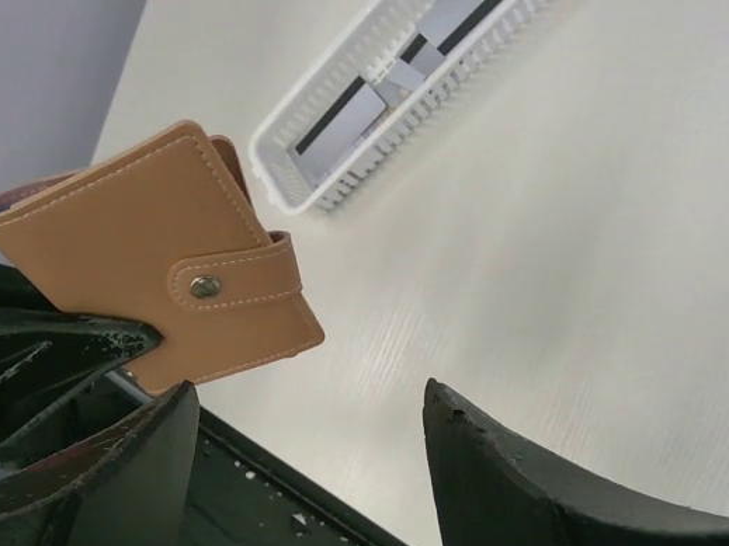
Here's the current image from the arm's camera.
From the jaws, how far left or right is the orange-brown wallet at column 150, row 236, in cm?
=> 5cm left
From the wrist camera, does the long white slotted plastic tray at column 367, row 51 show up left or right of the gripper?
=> right
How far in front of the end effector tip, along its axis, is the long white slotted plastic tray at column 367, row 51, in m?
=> 0.39m
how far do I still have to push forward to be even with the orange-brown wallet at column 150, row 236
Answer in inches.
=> 2in
